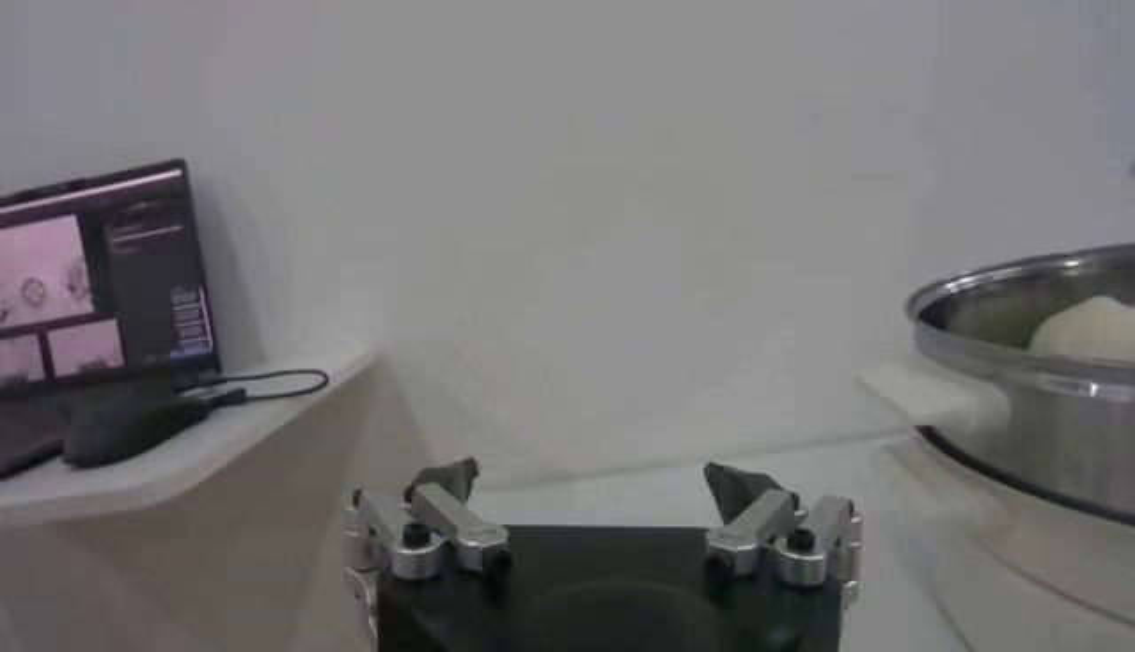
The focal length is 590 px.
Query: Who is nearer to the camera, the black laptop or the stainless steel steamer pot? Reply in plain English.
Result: the stainless steel steamer pot
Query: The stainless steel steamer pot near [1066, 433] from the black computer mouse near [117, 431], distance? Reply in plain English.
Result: Looks like 59.0 cm.
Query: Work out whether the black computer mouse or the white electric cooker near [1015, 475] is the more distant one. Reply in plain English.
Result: I think the black computer mouse.
